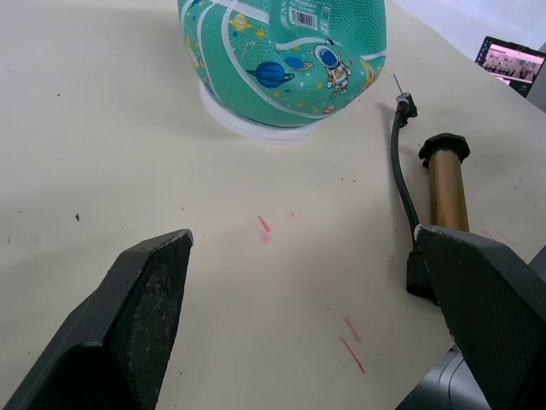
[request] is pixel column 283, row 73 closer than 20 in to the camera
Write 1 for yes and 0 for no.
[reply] 1
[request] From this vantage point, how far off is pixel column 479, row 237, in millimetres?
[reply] About 80 mm from the camera.
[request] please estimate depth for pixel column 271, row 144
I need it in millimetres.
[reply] Its depth is about 276 mm.
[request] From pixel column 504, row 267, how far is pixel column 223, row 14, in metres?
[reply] Somewhere around 0.207 m.
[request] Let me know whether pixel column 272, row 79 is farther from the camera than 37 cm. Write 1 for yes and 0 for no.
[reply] 0
